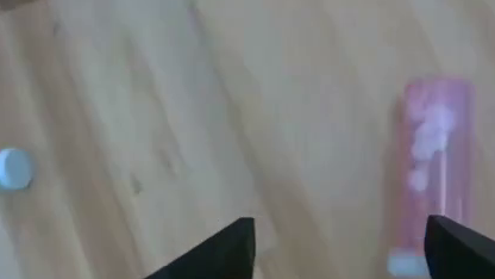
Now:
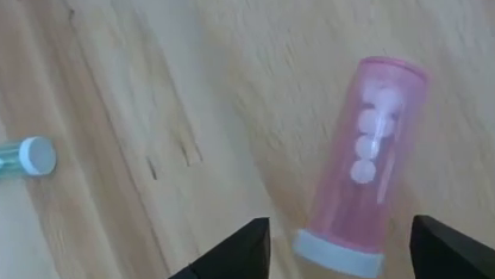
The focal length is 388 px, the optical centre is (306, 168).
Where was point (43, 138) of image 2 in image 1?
[20, 151]
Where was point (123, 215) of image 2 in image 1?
[102, 230]
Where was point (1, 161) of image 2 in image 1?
out of view
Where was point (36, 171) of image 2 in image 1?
[11, 184]
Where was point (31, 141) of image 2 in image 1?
[7, 153]
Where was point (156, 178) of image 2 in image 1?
[139, 190]
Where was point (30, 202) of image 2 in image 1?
[2, 217]
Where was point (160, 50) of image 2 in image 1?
[146, 65]
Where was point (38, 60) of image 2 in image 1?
[18, 71]
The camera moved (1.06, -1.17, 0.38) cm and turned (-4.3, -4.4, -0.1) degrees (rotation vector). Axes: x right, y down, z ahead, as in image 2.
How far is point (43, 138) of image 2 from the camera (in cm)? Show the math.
Same point in image 1: (20, 151)
Lens distortion: small
Corrected for the turn = (20, 151) rotated by (4.3, 4.4, 0.1) degrees = (62, 123)
Disparity in x = 62 − 43 = 19 px
Pixels from centre = 62 − 306 = -244 px
Depth = (focal length × move right − pixels from centre × move ahead) / disparity = (388 × 1.06 − (-244) × 0.38) / 19 = (411.28 − (-92.72)) / 19 = 504 / 19 = 26.5 cm
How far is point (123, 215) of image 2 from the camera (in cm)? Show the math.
Same point in image 1: (102, 230)
Lens distortion: small
Corrected for the turn = (102, 230) rotated by (4.3, 4.4, 0.1) degrees = (140, 198)
Disparity in x = 140 − 123 = 17 px
Pixels from centre = 140 − 306 = -166 px
Depth = (focal length × move right − pixels from centre × move ahead) / disparity = (388 × 1.06 − (-166) × 0.38) / 17 = (411.28 − (-63.08)) / 17 = 474.36 / 17 = 27.9 cm
